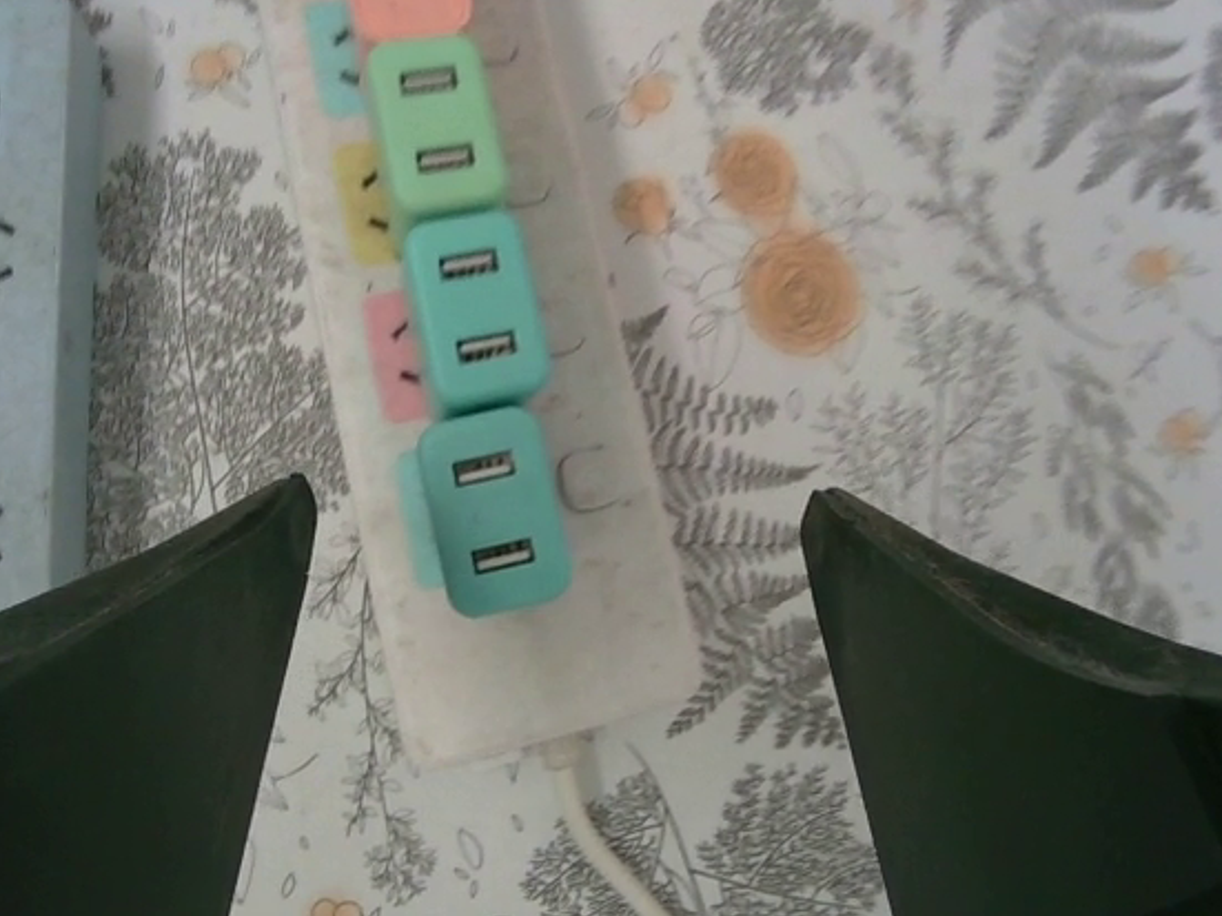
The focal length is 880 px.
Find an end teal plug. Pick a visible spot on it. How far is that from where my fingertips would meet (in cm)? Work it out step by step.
Where the fingertips would meet: pixel (557, 505), depth ≈ 14.9 cm
End teal plug: pixel (486, 522), depth ≈ 17.6 cm
Forward = object depth − fingertip depth = 17.6 − 14.9 = 2.7 cm
Right of the fingertips ≈ -1.5 cm
Down from the fingertips ≈ 0.7 cm
Total distance = √(forward² + right² + down²) = √(2.7² + (-1.5)² + 0.7²) = 3.2 cm
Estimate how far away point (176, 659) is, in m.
0.10
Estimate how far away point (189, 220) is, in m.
0.25
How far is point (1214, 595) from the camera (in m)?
0.28
